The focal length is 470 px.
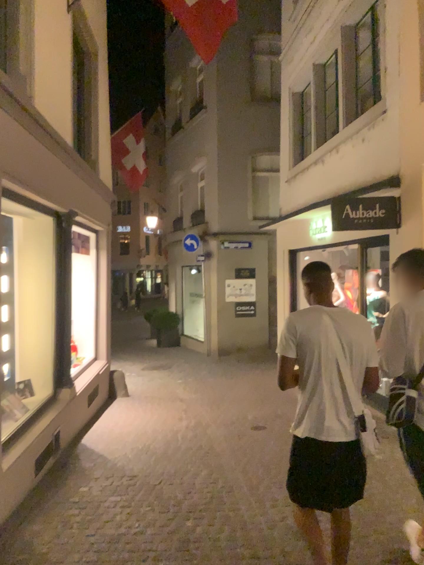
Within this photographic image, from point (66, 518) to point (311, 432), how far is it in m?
2.08

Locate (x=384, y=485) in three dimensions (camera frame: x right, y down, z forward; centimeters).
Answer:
(141, 171, 386)

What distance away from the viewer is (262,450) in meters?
4.90

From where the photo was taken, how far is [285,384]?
2352 mm

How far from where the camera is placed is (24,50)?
3883 millimetres

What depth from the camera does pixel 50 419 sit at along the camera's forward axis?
4605 mm

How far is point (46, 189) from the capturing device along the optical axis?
4.28 m

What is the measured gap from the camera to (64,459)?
14.8ft

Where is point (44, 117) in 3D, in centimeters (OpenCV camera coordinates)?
(-154, -147, 436)

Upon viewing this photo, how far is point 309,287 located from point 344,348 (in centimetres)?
38

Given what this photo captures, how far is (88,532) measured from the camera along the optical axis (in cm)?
319

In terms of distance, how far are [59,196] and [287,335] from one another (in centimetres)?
320

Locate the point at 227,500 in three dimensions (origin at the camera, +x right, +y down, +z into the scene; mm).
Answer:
(128, 1765, 3715)

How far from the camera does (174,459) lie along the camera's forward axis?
4.61 m

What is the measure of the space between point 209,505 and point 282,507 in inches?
22.1

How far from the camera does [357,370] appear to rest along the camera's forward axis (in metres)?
2.34
